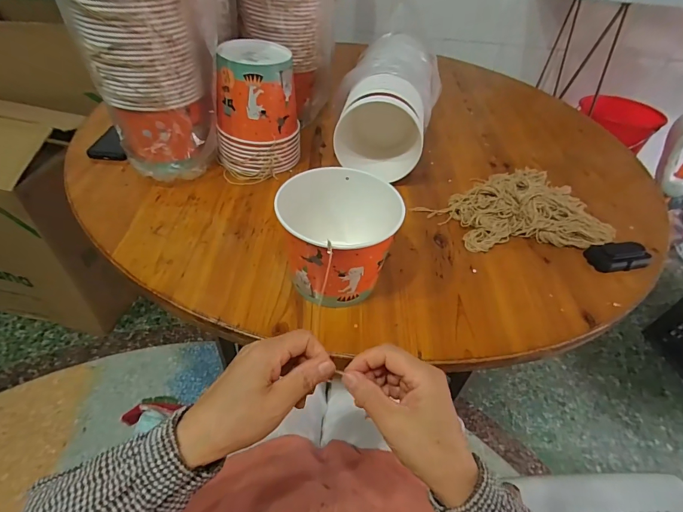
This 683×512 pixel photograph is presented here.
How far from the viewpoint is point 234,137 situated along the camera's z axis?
0.701 m

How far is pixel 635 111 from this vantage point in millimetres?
1460

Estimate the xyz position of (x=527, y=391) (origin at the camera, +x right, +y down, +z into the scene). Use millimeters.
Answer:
(643, 469, 1277)

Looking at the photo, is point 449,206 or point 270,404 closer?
point 270,404

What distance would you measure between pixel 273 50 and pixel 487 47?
1314 millimetres

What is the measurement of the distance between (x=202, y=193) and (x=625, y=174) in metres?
0.918

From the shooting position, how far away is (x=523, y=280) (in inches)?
23.12

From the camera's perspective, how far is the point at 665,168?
4.728 ft

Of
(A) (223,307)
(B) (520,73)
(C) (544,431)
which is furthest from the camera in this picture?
(B) (520,73)

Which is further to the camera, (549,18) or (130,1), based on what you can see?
(549,18)

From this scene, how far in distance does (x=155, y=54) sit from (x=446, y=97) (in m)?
0.777

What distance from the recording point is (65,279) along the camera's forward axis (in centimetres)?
115.0

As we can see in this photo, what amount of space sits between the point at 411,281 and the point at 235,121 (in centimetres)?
42.8

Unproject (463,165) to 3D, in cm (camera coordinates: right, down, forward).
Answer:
(27.2, -20.2, 82.3)

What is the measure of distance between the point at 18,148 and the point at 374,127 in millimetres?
1186

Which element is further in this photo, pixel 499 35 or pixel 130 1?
pixel 499 35

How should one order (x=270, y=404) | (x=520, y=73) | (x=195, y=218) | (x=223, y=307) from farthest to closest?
(x=520, y=73)
(x=195, y=218)
(x=223, y=307)
(x=270, y=404)

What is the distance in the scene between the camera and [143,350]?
49.91 inches

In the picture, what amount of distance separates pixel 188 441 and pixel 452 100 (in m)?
1.070

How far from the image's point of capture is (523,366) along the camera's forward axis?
1352 mm

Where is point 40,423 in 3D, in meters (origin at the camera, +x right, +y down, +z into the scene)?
(-0.870, 0.484, 1.069)

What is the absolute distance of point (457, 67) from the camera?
48.49 inches

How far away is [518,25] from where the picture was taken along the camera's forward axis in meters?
1.498
